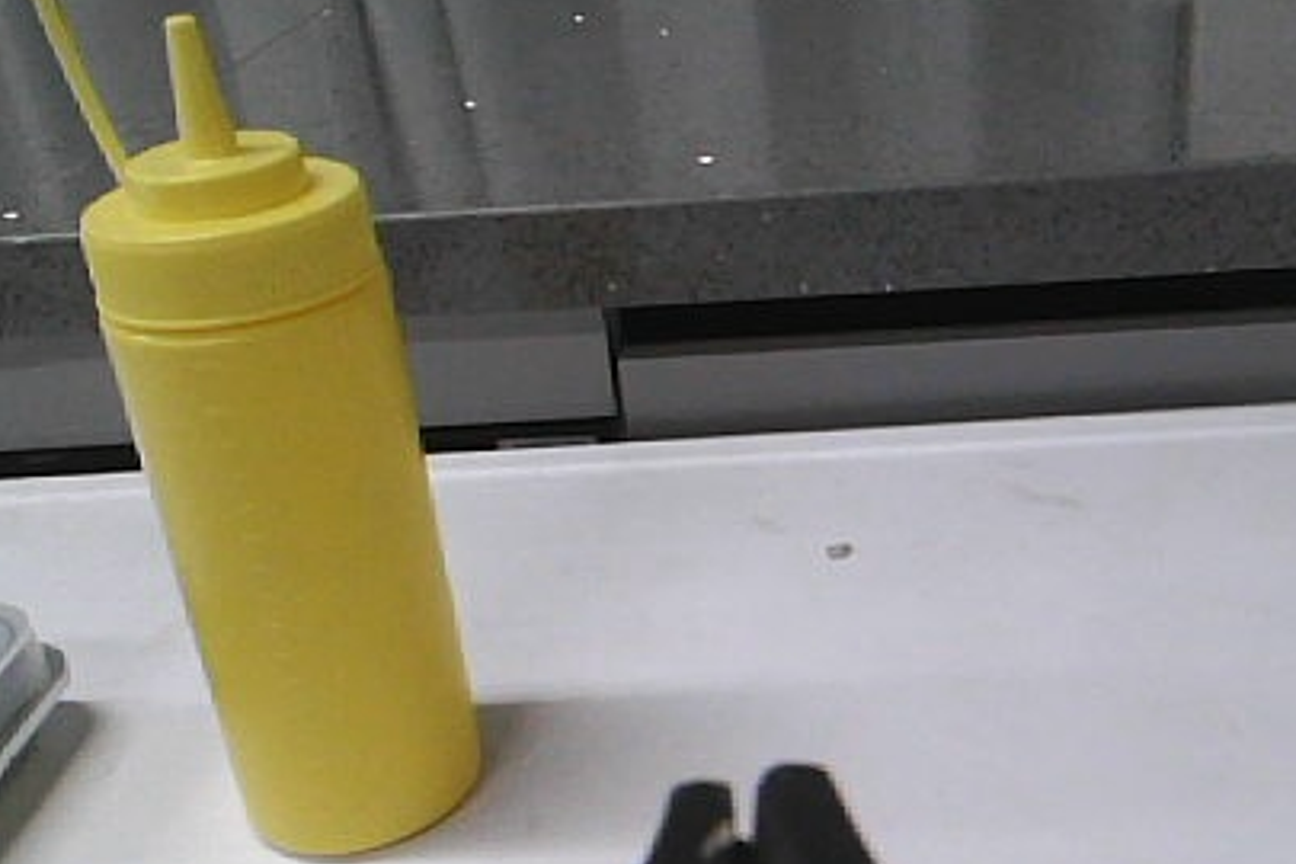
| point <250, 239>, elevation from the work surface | 16.2cm. |
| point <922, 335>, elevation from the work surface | 3.0cm. |
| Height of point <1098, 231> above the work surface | 7.4cm. |
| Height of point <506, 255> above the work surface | 7.8cm. |
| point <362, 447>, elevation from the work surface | 11.0cm. |
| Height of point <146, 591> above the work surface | 0.0cm. |
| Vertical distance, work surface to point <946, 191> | 9.2cm. |
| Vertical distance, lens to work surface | 25.8cm. |
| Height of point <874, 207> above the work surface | 8.8cm. |
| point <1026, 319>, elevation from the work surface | 3.1cm. |
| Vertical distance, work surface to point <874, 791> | 0.0cm. |
